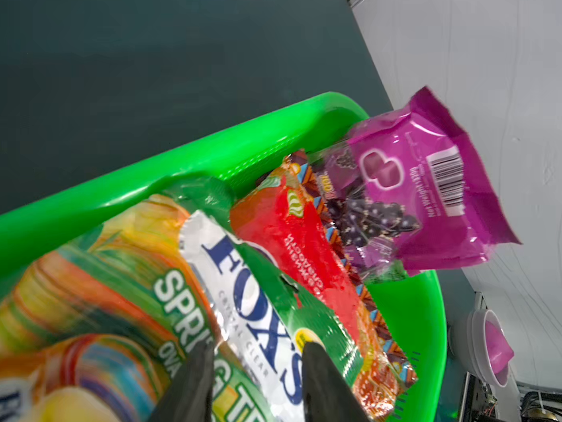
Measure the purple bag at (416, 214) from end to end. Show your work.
Actual size ≈ 12.2 cm
Opposite edges: (371, 118), (442, 268)
Size in the image = sqrt((442 - 371)^2 + (268 - 118)^2) = 166 px
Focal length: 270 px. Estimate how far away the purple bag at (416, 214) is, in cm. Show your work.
Depth = focal length * actual size / size in the image = 270 * 12.2 / 166 = 19.8 cm
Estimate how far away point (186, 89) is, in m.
0.248
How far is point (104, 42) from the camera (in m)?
0.210
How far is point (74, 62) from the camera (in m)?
0.194
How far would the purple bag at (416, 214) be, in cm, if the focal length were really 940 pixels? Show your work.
Depth = focal length * actual size / size in the image = 940 * 12.2 / 166 = 69.1 cm
